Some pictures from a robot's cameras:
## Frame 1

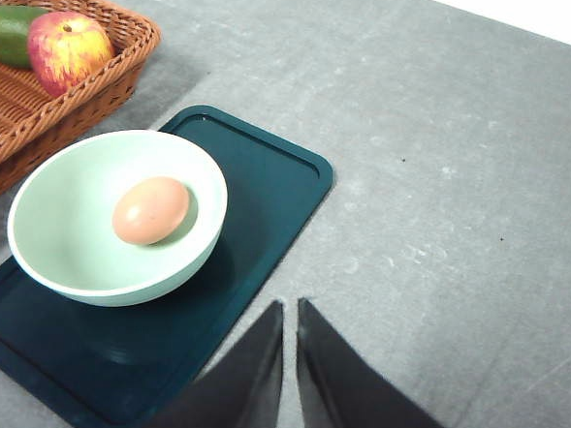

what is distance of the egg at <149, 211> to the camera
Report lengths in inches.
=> 12.1 inches
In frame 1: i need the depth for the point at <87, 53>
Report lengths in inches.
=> 14.5 inches
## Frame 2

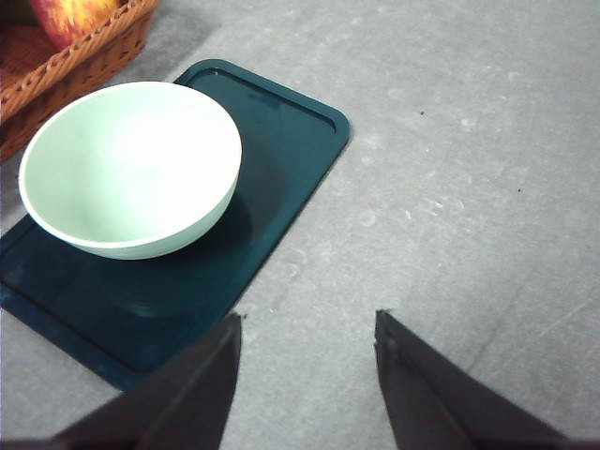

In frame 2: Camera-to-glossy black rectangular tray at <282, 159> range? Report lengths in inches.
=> 13.7 inches
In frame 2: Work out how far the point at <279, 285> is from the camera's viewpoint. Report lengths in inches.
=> 11.6 inches
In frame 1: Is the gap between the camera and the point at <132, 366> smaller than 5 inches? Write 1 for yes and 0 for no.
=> 0
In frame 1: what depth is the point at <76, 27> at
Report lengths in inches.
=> 14.7 inches
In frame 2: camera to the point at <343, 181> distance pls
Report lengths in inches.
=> 13.5 inches
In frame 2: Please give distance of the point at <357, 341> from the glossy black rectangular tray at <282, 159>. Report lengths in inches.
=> 6.2 inches
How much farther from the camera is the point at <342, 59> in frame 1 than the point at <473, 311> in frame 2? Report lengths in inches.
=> 8.0 inches
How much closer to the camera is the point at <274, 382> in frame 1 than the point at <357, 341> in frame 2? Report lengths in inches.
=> 7.2 inches
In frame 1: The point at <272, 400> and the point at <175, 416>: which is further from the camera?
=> The point at <272, 400>
